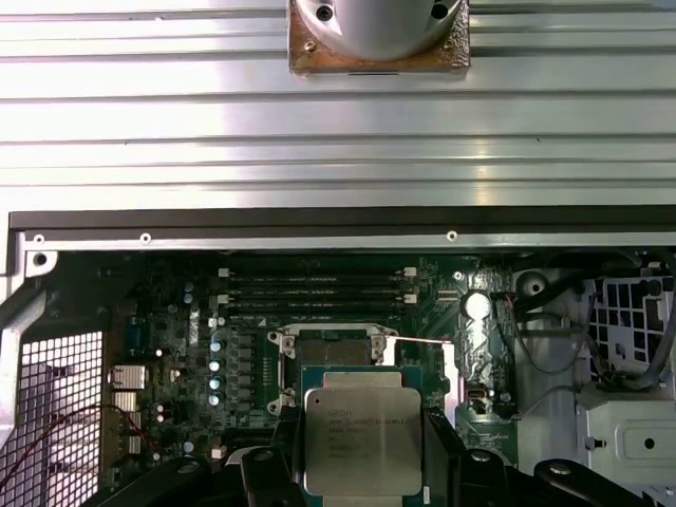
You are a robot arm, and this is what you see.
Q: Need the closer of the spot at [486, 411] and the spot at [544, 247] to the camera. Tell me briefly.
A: The spot at [544, 247] is closer to the camera.
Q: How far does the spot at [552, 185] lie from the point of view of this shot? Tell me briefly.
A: The camera is 0.359 m from the spot at [552, 185].
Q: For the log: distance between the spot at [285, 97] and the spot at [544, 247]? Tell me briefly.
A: It comes to 0.269 m.
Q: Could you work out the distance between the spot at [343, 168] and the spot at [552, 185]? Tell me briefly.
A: That's roughly 0.182 m.
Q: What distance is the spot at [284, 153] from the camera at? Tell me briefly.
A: Estimated at 0.367 m.
